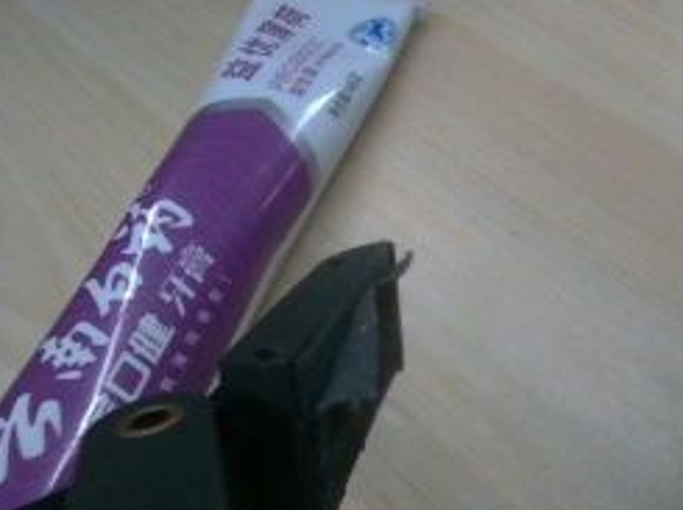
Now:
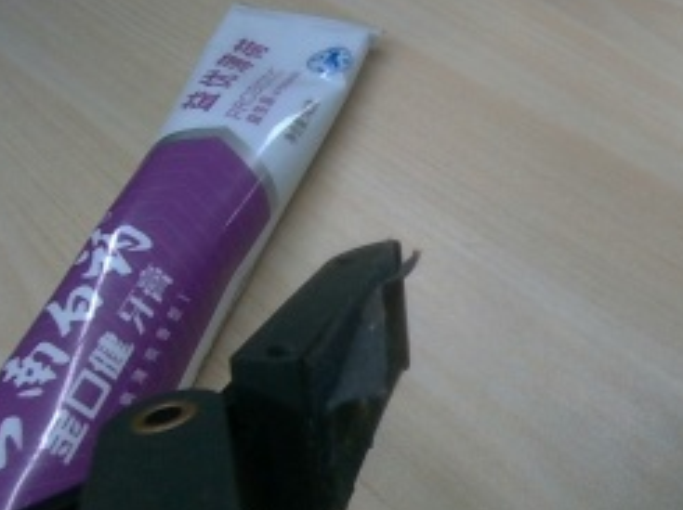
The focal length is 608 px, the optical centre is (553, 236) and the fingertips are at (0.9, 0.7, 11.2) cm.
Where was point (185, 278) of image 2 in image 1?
[226, 258]
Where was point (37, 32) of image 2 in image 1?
out of view
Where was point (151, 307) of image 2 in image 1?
[192, 288]
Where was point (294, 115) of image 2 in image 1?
[337, 89]
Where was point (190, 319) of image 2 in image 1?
[230, 301]
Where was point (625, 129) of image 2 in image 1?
[678, 117]
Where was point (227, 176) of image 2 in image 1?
[268, 151]
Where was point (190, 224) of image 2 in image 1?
[232, 200]
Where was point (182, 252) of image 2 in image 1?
[223, 230]
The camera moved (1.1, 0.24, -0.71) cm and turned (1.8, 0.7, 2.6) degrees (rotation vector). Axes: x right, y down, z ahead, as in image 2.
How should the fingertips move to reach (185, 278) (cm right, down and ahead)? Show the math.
Same point in image 1: (226, 258)
Lens distortion: small
Corrected for the turn = (226, 258) rotated by (-1.8, -0.7, -2.6) degrees = (217, 292)
Disparity in x = 217 - 185 = 32 px
Pixels from centre = 217 - 553 = -336 px
Depth = (focal length * move right - pixels from centre * move ahead) / disparity = (608 * 1.1 - (-336) * (-0.71)) / 32 = (668.8 - 238.56) / 32 = 430.24 / 32 = 13.4 cm
Right of the camera = (x - centre x) * depth / focal length = (185 - 553) * 13.4 / 608 = -8.1 cm
Down from the camera = (y - centre y) * depth / focal length = (278 - 236) * 13.4 / 608 = 0.9 cm
Offset = (right, down, depth) - fingertips = (-8.1, 0.9, 13.4) - (0.9, 0.7, 11.2) = (-9.0, 0.2, 2.2) cm
Between the fingers? no
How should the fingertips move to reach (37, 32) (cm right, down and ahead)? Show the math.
Same point in image 1: out of view, so can't triangulate
Estimated depth: about 20.0 cm
Right of the camera: about -17.1 cm
Down from the camera: about -6.8 cm
Offset = (right, down, depth) - fingertips = (-17.1, -6.8, 20.0) - (0.9, 0.7, 11.2) = (-18.0, -7.5, 8.8) cm
Between the fingers? no
